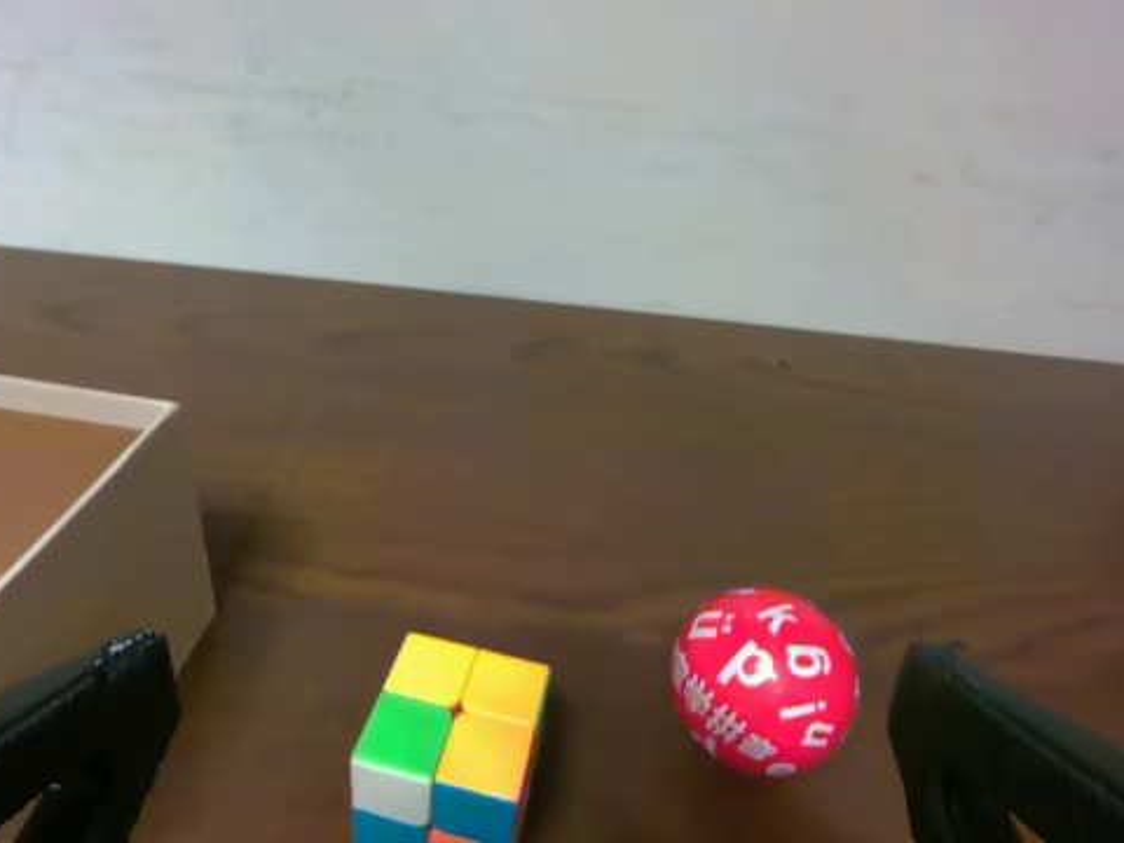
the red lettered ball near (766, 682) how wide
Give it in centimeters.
5.9
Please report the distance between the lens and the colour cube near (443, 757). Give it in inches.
8.4
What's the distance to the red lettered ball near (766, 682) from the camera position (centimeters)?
24.1
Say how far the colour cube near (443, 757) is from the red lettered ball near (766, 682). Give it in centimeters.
10.4
